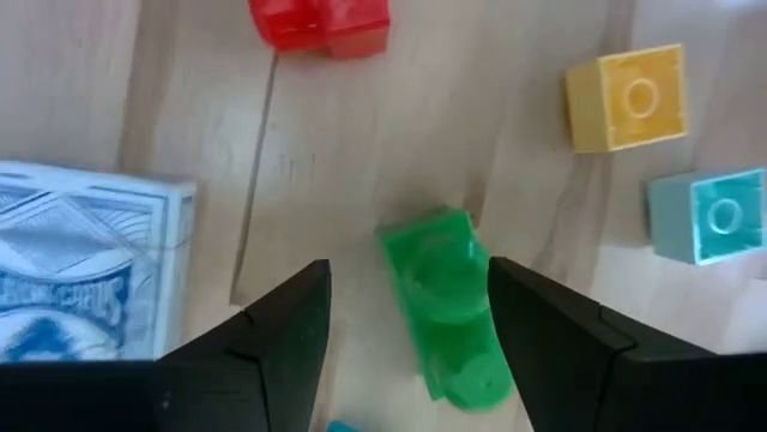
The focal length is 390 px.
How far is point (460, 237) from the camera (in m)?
0.128
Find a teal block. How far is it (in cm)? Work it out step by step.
Position in the image: (710, 216)
Endpoints: (704, 173), (710, 263)
Span in the image = sqrt((710 - 704)**2 + (263 - 173)**2) = 90 px
Real span ~ 3.4 cm
Depth = focal length * real span / span in the image = 390 * 3.4 / 90 = 14.7 cm
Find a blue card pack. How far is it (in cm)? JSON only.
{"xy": [83, 282], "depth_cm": 11.5}
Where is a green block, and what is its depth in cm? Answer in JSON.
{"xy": [444, 305], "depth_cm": 12.1}
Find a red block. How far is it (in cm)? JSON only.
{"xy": [319, 24], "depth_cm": 11.1}
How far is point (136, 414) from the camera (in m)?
0.034
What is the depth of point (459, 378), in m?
0.120
